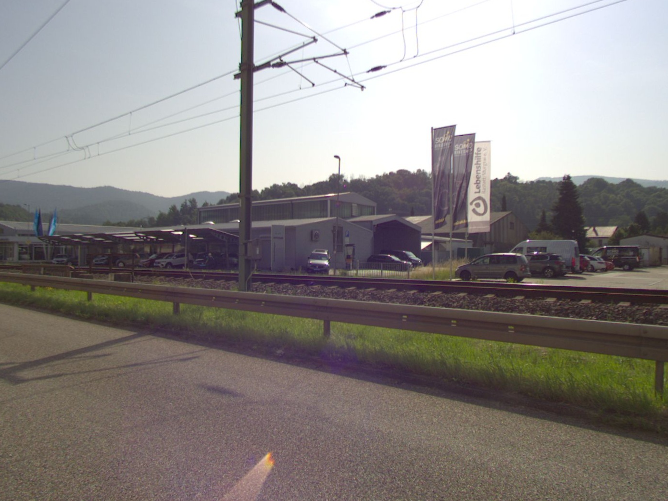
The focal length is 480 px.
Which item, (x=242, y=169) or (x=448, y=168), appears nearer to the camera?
(x=242, y=169)

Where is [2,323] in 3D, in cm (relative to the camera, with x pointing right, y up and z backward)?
(-694, -149, -987)

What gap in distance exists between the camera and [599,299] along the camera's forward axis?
9.35m

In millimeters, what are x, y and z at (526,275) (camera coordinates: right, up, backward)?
(10920, -1374, -27674)

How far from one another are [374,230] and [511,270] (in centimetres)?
2496

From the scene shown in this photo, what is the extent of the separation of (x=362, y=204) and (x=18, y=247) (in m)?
56.4

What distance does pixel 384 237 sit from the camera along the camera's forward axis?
6456 cm

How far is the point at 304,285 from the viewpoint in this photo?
14.0m

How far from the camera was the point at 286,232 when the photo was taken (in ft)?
139

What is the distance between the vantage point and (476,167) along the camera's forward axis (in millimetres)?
32362

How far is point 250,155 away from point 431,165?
18792 mm

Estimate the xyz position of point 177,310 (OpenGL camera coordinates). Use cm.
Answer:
(-334, -123, -1015)

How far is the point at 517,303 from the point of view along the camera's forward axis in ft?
31.0

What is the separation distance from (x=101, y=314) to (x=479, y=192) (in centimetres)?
2693

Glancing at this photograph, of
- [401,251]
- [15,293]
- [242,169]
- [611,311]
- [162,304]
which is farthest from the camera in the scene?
[401,251]

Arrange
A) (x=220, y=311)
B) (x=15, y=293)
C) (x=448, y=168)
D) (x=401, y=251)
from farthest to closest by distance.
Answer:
(x=401, y=251)
(x=448, y=168)
(x=15, y=293)
(x=220, y=311)

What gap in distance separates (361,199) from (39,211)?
44397 mm

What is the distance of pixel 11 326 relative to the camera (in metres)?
9.46

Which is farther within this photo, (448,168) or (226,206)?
(226,206)

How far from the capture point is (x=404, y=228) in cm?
6287

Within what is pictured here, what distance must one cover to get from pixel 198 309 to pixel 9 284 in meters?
11.6

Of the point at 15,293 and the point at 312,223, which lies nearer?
the point at 15,293

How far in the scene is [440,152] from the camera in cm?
2866
